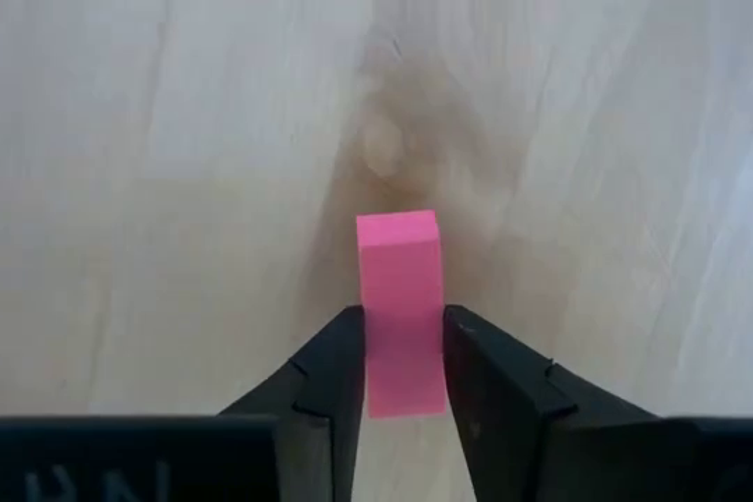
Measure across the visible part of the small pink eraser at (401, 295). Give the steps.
True size ≈ 4.9 cm
Endpoints: (396, 212), (410, 416)
Size in pixels = √((410 - 396)² + (416 - 212)²) = 204 px
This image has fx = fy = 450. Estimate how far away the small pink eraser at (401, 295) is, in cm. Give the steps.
Depth = focal length × true size / size in pixels = 450 × 4.9 / 204 = 10.8 cm
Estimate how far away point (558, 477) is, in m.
0.05
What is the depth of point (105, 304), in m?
0.11
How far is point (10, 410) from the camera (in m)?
0.11
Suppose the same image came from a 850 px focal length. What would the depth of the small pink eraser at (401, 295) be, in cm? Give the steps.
Depth = focal length × true size / size in pixels = 850 × 4.9 / 204 = 20.4 cm
